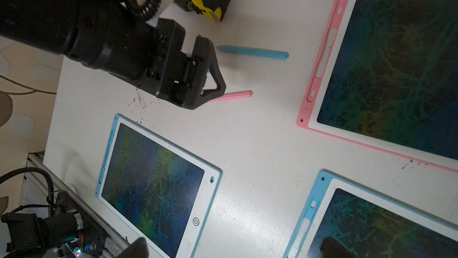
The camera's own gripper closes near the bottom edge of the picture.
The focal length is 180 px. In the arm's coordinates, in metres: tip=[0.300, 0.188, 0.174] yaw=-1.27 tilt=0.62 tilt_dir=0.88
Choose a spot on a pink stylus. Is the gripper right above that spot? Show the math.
Pink stylus: pixel (241, 95)
Going straight down, the gripper lands at: (274, 193)
Gap right in the image ~ -0.050 m
Gap up in the image ~ 0.140 m
Image right, in the arm's axes = (cos(yaw), sin(yaw)) = (cos(-1.27), sin(-1.27)) = (0.296, -0.955)
Image up, in the arm's axes = (-sin(yaw), cos(yaw)) = (0.955, 0.296)
Move = gap right * image right + gap up * image up = -0.050 * (0.296, -0.955) + 0.140 * (0.955, 0.296) = (0.119, 0.089) m
Target = tip + move = (0.300, 0.188) + (0.119, 0.089) = (0.419, 0.277) m
Length of the move = sqrt(0.119**2 + 0.089**2) = 0.149 m
Lined up (within 0.02 m)? 0.149 >= 0.02, so no
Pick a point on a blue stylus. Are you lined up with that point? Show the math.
Blue stylus: pixel (231, 49)
Going straight down, the gripper lands at: (274, 193)
Gap right in the image ~ -0.066 m
Gap up in the image ~ 0.211 m
Image right, in the arm's axes = (cos(yaw), sin(yaw)) = (cos(-1.27), sin(-1.27)) = (0.296, -0.955)
Image up, in the arm's axes = (-sin(yaw), cos(yaw)) = (0.955, 0.296)
Move = gap right * image right + gap up * image up = -0.066 * (0.296, -0.955) + 0.211 * (0.955, 0.296) = (0.182, 0.125) m
Target = tip + move = (0.300, 0.188) + (0.182, 0.125) = (0.482, 0.313) m
Length of the move = sqrt(0.182**2 + 0.125**2) = 0.221 m
Lined up (within 0.02 m)? 0.221 >= 0.02, so no
